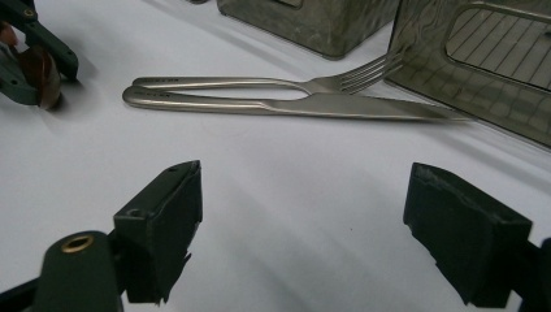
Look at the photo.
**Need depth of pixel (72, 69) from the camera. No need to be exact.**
~21 centimeters

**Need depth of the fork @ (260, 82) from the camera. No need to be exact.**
~20 centimeters

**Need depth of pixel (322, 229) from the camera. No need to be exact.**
~13 centimeters

